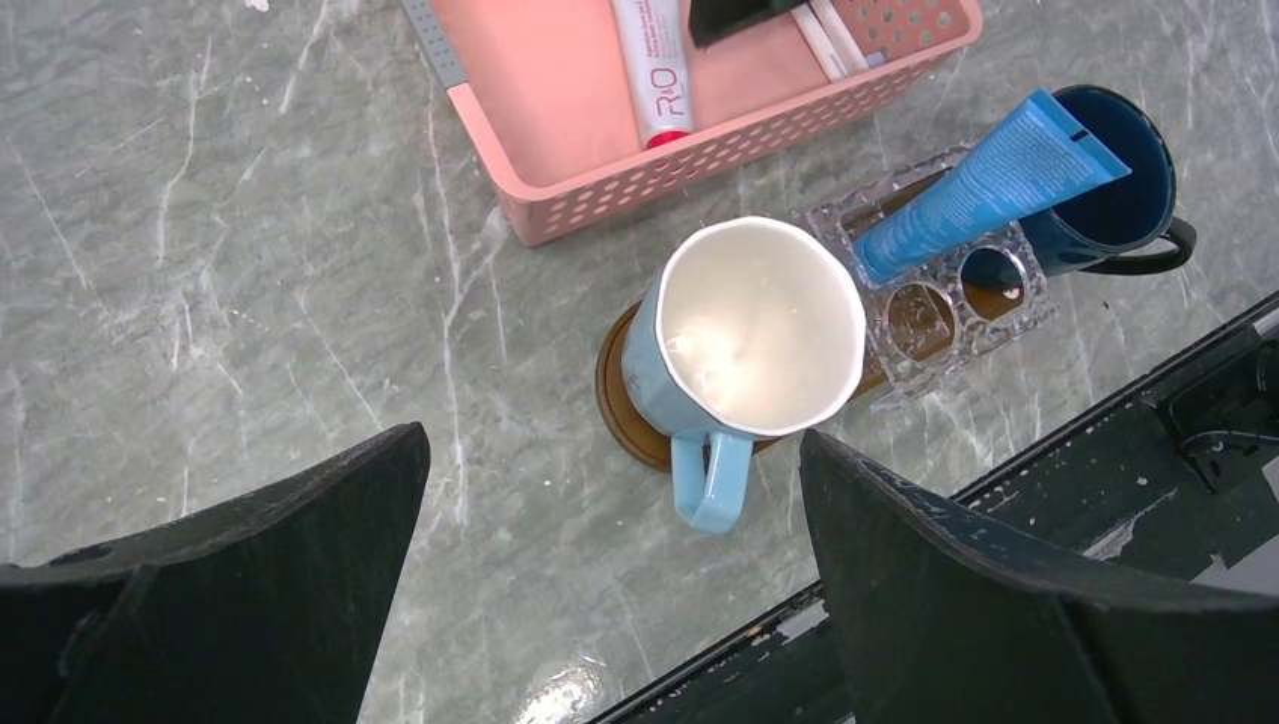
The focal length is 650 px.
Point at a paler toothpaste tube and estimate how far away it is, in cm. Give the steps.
Position in the image: (650, 29)
Endpoints: (627, 75), (687, 65)
Size in the image = √((687 - 627)² + (75 - 65)²) = 61 px
True size ≈ 3.6 cm
Distance = focal length · true size / size in the image = 650 · 3.6 / 61 = 38.4 cm
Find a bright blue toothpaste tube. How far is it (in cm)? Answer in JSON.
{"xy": [1041, 162], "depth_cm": 25.2}
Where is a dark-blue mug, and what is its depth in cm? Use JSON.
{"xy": [1116, 217], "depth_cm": 34.9}
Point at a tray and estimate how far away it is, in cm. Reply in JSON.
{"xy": [521, 56], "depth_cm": 39.1}
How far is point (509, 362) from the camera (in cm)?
35.6
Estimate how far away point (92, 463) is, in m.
0.306
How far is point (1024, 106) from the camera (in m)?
0.243
